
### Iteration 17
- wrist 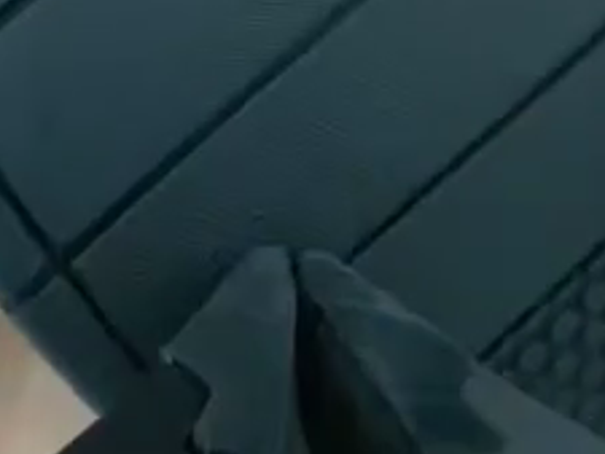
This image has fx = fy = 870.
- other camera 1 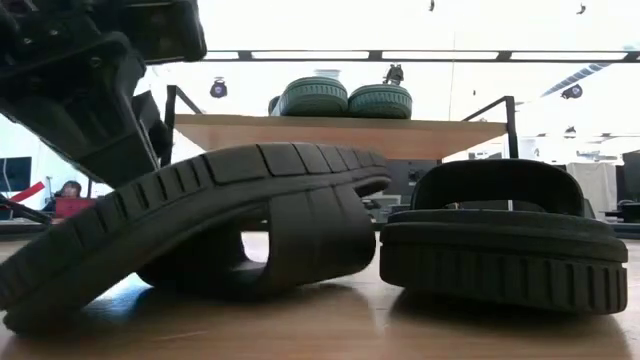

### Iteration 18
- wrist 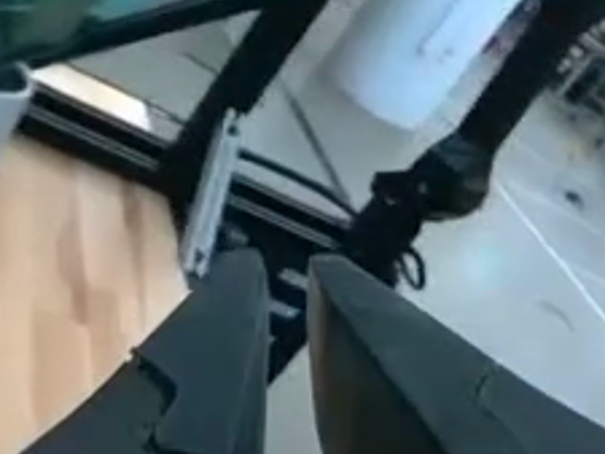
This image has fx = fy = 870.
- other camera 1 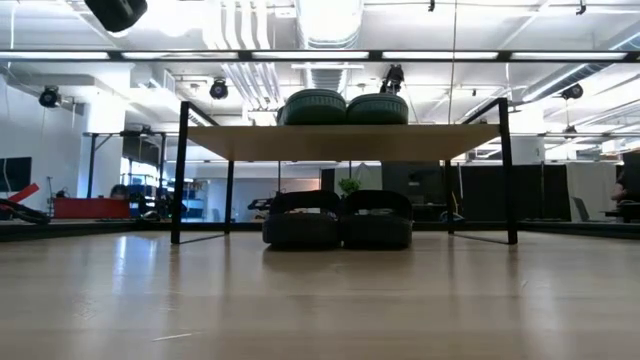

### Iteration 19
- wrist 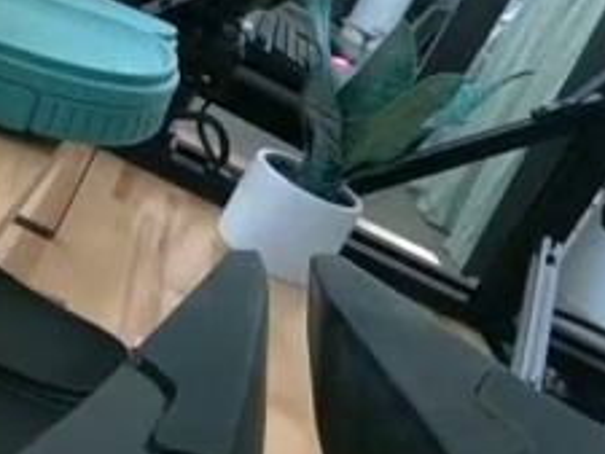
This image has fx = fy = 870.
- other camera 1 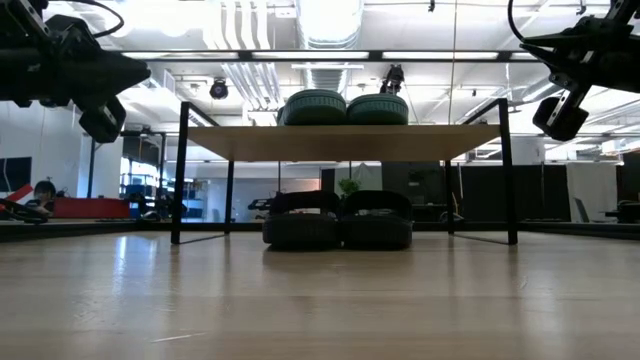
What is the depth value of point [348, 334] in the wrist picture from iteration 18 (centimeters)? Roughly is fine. 8 cm.
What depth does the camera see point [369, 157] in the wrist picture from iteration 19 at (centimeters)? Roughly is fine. 69 cm.
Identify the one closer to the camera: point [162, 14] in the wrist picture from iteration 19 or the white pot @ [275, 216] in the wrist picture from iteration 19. Point [162, 14] in the wrist picture from iteration 19.
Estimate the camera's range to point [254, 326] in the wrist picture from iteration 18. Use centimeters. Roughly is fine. 8 cm.
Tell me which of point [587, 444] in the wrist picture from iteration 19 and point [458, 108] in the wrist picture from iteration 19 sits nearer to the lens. Point [587, 444] in the wrist picture from iteration 19.
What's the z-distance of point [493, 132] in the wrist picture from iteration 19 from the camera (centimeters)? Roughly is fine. 77 cm.
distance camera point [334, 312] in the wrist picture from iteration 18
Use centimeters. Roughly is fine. 9 cm.
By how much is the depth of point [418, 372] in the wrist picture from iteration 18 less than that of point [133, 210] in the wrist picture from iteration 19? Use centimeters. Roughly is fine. 61 cm.
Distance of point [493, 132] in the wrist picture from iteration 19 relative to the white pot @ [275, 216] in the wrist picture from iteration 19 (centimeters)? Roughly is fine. 22 cm.
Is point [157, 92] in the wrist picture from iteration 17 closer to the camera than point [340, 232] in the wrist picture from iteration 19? Yes.
